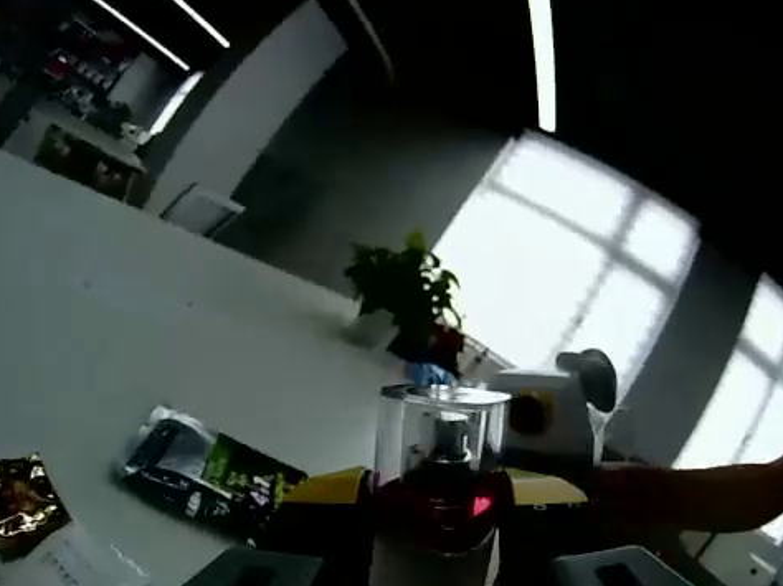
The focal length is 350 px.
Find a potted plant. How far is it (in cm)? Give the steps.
Pixel: (405, 288)
Endpoints: (359, 313), (451, 300)
Span in the image = √((451 - 359)² + (313 - 300)²) = 93 px
Actual span ≈ 28.7 cm
Depth = focal length · actual span / span in the image = 350 · 28.7 / 93 = 108.0 cm
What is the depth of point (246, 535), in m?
0.19
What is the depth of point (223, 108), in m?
1.84
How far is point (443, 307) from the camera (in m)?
1.09
